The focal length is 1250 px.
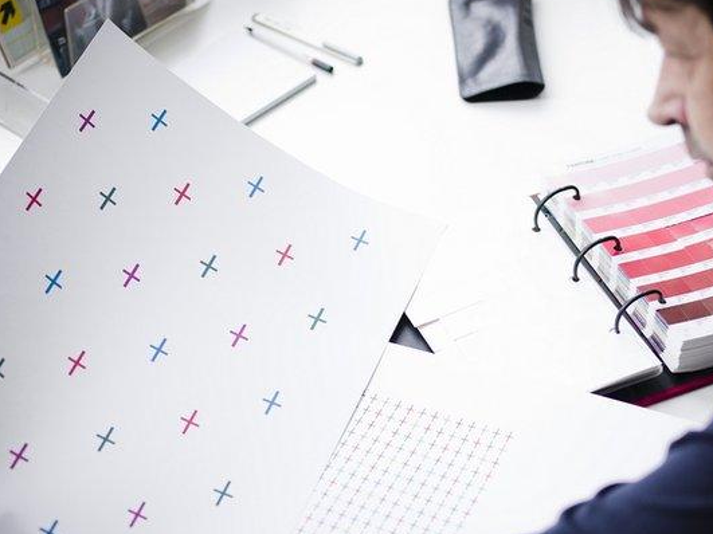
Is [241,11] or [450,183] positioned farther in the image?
[241,11]

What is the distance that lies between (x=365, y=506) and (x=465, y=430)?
109 mm

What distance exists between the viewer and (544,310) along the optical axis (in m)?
1.15

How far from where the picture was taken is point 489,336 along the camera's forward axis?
1.13 metres

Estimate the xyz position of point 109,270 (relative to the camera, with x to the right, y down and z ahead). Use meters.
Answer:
(-0.20, 0.00, 1.05)

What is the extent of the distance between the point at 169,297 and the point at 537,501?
1.15 ft

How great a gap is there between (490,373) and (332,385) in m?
0.14

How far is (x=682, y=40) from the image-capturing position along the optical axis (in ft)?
2.80

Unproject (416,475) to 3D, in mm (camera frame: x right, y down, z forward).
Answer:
(49, 169, 1009)

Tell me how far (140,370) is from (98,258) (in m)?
0.10

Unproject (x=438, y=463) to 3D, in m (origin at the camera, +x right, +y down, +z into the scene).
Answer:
(0.07, 0.16, 1.01)

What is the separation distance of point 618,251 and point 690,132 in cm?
27

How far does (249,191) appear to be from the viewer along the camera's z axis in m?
1.12

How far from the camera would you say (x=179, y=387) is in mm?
1045

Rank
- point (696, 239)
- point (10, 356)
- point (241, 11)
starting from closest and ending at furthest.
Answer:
1. point (10, 356)
2. point (696, 239)
3. point (241, 11)

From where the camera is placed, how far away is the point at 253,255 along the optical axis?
3.62 ft

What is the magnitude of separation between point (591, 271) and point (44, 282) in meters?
0.50

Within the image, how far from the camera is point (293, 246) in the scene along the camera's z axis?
1.12 metres

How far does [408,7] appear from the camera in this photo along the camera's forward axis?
1540mm

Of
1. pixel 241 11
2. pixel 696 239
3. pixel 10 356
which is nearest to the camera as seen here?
pixel 10 356

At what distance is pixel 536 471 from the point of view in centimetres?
100

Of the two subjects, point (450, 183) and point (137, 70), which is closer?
point (137, 70)

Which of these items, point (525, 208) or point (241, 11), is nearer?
point (525, 208)
